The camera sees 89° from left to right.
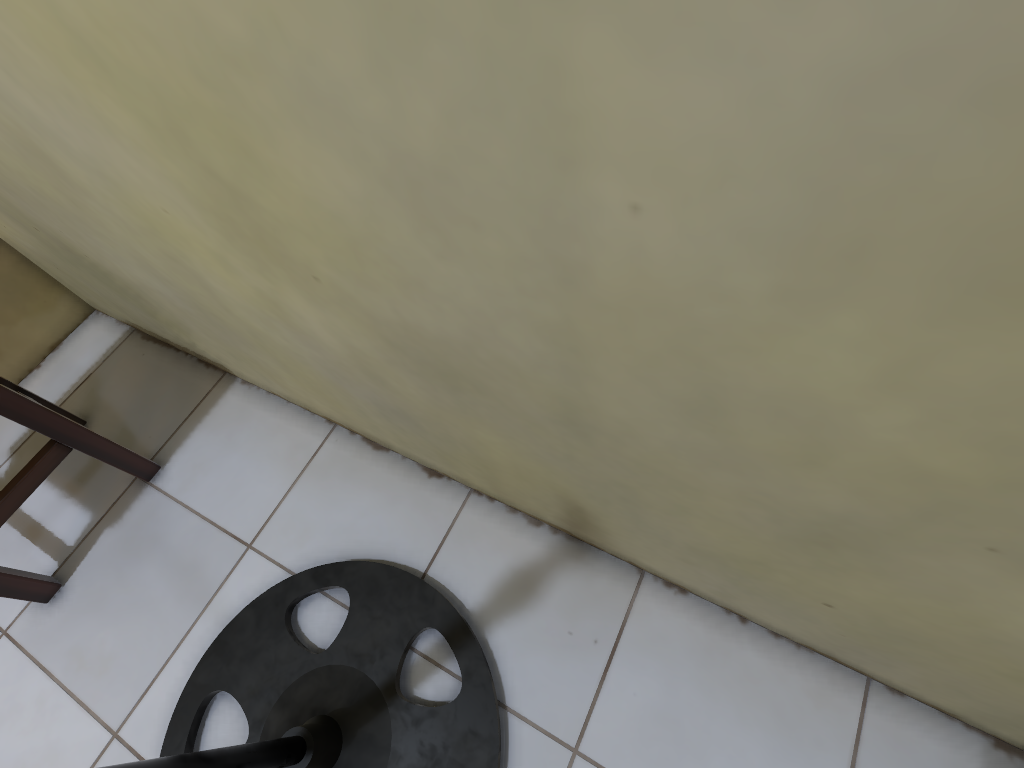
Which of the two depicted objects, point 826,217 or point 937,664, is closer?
point 826,217

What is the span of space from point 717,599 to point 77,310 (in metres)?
1.45

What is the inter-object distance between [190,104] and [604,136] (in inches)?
10.65

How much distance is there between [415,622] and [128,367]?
87.0 cm

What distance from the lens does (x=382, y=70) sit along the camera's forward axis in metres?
0.22

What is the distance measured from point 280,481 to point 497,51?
2.940ft

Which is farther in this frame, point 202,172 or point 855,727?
point 855,727

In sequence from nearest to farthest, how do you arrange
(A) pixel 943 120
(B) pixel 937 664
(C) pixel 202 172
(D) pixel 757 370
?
(A) pixel 943 120 → (D) pixel 757 370 → (C) pixel 202 172 → (B) pixel 937 664

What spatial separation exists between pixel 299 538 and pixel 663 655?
0.60 m

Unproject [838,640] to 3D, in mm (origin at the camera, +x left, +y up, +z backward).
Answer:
(-377, -296, -598)

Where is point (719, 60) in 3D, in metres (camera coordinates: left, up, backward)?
(-0.063, 0.099, -0.158)

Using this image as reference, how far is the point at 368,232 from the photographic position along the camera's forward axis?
0.34 meters

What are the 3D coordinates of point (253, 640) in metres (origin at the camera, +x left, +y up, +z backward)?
(0.388, -0.385, -0.777)

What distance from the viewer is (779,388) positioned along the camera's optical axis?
0.27m

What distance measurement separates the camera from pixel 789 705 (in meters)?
0.66

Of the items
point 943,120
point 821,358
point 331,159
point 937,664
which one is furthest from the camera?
point 937,664

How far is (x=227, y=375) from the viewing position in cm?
107.1

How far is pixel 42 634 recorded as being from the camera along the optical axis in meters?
0.85

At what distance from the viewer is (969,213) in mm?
161

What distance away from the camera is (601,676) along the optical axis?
0.71 m

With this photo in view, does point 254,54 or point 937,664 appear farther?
point 937,664

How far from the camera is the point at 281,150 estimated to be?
311 mm

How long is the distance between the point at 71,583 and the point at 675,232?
1137mm
